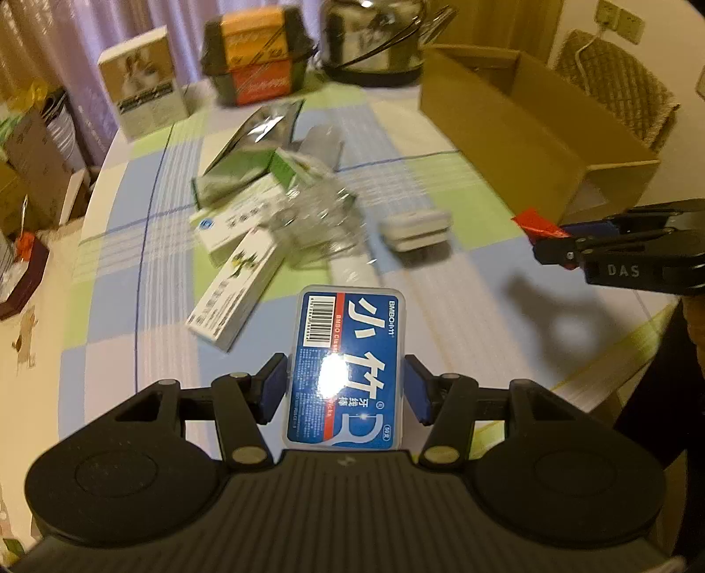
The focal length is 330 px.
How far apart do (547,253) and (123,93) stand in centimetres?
64.3

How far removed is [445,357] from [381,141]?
328 millimetres

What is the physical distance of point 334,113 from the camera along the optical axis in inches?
19.60

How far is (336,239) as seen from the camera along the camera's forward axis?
1.001 feet

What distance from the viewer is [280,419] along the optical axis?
0.797ft

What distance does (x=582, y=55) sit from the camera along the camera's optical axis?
0.583 meters

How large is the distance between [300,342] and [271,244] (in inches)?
7.38

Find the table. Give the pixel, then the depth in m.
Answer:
(463, 318), 0.298 m

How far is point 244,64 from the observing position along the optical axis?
0.439 meters

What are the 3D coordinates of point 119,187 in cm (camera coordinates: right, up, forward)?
(-36.1, 14.9, 41.5)

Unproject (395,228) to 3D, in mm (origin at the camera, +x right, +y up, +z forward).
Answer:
(45, 49, 297)

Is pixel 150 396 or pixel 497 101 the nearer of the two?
pixel 150 396

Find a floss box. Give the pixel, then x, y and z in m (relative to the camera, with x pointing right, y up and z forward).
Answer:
(347, 366), at (0.001, -0.037, 0.141)

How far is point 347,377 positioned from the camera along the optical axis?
13.9 centimetres

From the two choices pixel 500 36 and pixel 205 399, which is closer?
pixel 205 399

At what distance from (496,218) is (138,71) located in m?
0.606

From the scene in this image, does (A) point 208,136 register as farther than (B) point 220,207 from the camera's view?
Yes

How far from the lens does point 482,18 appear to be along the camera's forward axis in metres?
0.628

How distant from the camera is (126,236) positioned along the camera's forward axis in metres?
0.361
